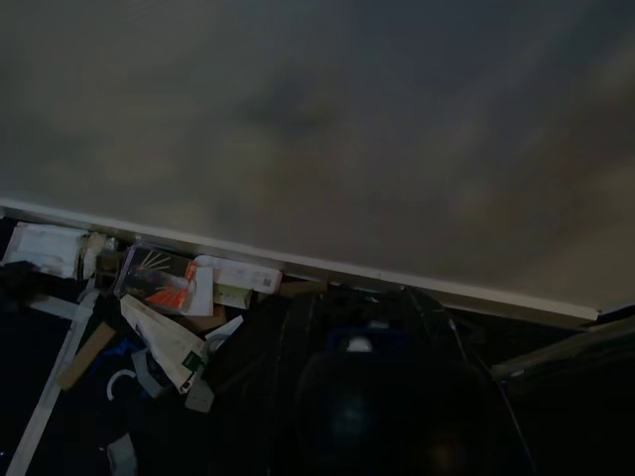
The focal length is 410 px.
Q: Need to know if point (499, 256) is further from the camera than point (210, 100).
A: yes
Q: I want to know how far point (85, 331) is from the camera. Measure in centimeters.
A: 76.0 cm
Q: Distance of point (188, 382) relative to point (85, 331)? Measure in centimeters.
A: 23.5 cm
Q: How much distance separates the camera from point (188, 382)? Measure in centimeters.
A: 70.5 cm
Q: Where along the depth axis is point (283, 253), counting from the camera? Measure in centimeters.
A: 72.3 cm
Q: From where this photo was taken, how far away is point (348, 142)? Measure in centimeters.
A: 35.8 cm
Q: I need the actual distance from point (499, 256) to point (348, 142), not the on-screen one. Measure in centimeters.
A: 29.7 cm
